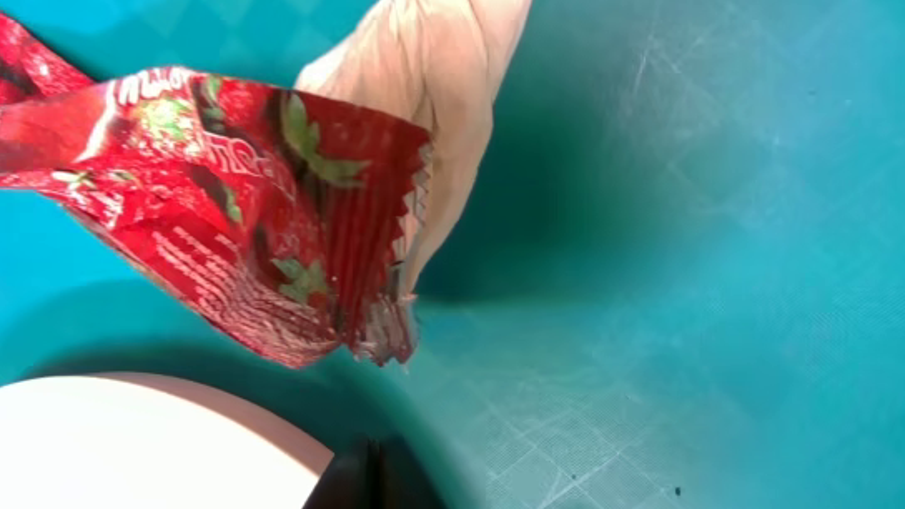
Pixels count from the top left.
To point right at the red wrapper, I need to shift 0.022 m to the left and 0.046 m up.
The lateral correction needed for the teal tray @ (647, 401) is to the right.
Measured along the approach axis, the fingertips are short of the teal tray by 0.023 m.
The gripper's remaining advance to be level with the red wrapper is 0.017 m.
